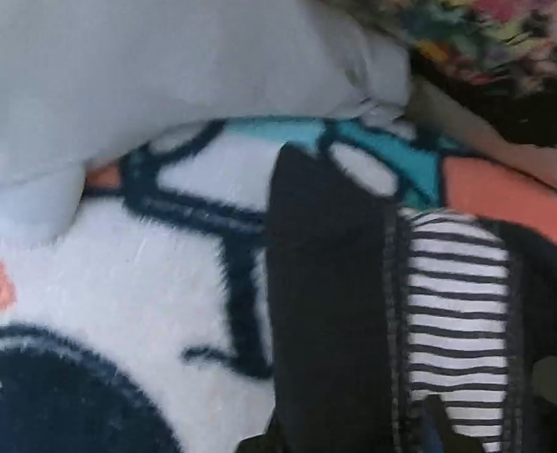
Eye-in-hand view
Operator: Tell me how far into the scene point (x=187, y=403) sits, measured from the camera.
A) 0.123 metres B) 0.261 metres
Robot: A)
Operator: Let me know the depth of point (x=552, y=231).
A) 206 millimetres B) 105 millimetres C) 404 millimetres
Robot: A)
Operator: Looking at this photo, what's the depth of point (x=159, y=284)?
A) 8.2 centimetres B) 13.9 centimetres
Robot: B)
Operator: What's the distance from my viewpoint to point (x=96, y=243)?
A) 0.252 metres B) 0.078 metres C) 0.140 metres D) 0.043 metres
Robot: C)
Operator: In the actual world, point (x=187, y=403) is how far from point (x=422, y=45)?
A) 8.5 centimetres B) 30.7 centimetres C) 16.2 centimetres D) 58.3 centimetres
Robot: C)
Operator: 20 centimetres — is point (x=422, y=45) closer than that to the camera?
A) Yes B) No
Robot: A)
